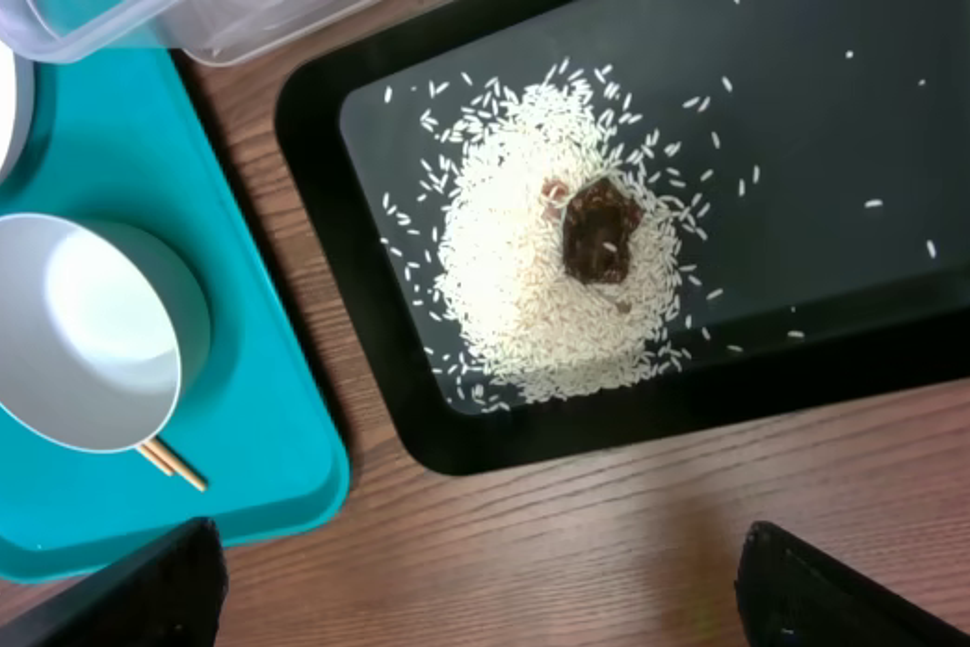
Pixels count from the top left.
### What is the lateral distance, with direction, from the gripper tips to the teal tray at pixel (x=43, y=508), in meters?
0.288 left

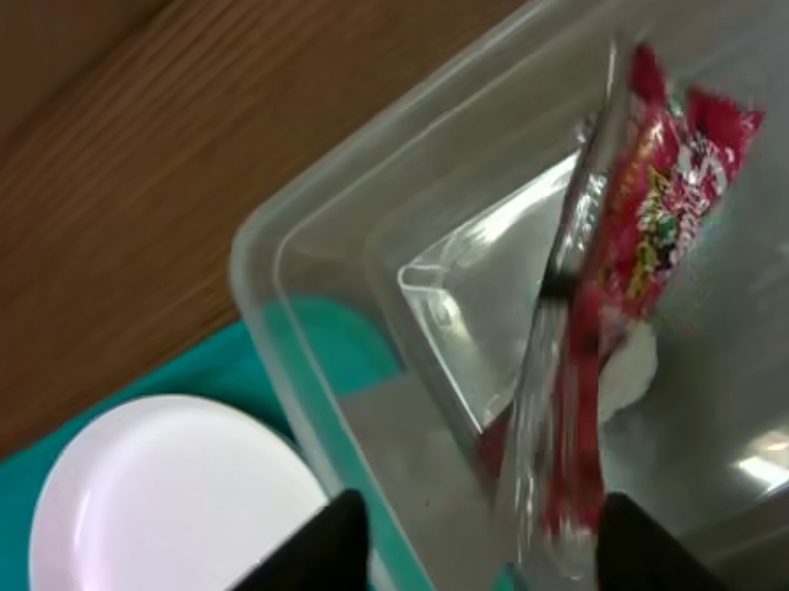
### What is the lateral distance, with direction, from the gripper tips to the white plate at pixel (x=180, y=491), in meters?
0.152 left

